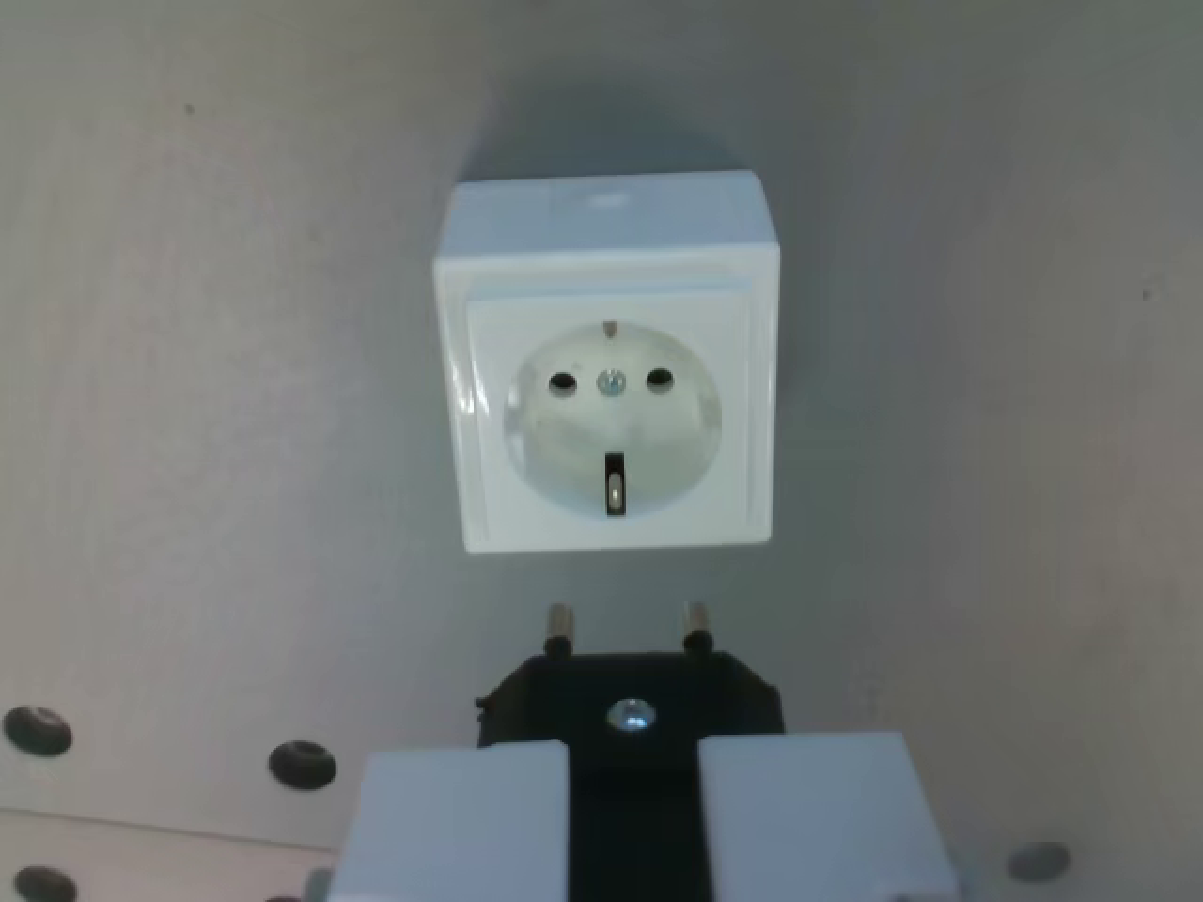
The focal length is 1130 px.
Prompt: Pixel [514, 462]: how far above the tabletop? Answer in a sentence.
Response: It's 5.0 cm up.

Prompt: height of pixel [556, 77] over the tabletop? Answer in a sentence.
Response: Its height is 0.0 cm.

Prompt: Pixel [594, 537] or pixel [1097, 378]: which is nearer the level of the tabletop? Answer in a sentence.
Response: Pixel [1097, 378] is lower.

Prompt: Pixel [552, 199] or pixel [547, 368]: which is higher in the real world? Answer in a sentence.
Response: It's pixel [547, 368].

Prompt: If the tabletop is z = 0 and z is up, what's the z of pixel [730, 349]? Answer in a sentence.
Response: Its height is 5.0 cm.

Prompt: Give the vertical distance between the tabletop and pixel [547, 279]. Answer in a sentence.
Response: Its height is 4.8 cm.

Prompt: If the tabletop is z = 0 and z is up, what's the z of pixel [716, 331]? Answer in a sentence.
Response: It's 5.0 cm up.

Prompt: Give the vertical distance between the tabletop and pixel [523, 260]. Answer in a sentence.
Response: Its height is 4.7 cm.

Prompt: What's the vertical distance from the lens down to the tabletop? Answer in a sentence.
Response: The camera is at 23.9 cm.

